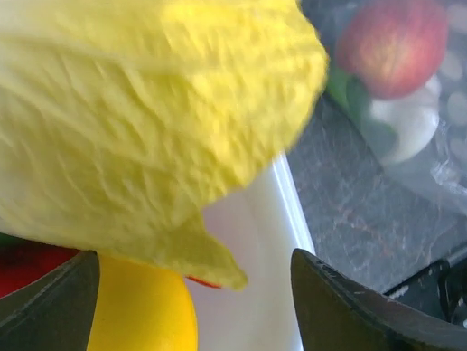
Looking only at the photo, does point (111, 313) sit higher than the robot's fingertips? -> no
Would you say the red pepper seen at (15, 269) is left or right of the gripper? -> left
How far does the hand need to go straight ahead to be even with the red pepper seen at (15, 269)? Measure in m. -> 0.019 meters
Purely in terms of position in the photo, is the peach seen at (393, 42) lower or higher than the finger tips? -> higher
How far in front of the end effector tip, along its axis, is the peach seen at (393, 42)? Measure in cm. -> 15.9 centimeters
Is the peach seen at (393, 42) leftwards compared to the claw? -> no
